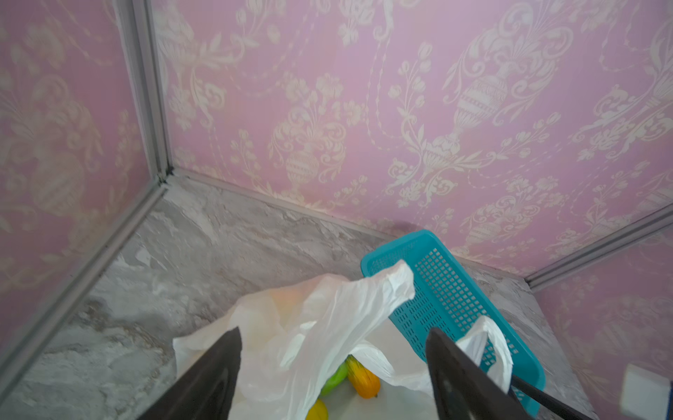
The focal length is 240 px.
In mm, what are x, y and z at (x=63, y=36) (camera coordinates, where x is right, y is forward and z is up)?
(-341, 296, 201)

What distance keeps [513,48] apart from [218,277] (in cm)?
65.4

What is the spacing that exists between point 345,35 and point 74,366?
1.996 ft

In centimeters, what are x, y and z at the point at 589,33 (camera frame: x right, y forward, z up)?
(40.9, 37.8, 26.1)

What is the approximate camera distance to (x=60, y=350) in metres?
0.324

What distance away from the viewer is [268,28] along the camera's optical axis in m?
0.399

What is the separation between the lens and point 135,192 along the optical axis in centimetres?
54.0

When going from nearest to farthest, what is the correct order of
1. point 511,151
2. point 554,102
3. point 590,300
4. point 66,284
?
point 66,284 → point 554,102 → point 511,151 → point 590,300

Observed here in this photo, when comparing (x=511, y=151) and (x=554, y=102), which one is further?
(x=511, y=151)

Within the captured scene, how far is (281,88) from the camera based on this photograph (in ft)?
1.522

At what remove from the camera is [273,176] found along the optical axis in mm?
614

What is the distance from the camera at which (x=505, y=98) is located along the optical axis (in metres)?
0.451

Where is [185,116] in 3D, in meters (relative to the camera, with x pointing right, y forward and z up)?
(-0.326, 0.516, 0.185)

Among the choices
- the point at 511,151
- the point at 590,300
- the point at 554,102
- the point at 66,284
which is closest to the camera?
the point at 66,284

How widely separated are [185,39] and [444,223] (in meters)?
0.728

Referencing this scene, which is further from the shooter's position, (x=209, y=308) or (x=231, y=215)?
(x=231, y=215)

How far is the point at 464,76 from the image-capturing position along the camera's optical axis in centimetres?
43.1

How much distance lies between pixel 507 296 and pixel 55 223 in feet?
3.520

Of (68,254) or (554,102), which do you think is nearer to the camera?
(68,254)

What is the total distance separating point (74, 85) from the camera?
0.330 meters

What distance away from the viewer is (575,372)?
703 mm

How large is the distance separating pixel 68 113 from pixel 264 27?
31.1cm

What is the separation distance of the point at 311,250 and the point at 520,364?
0.505m
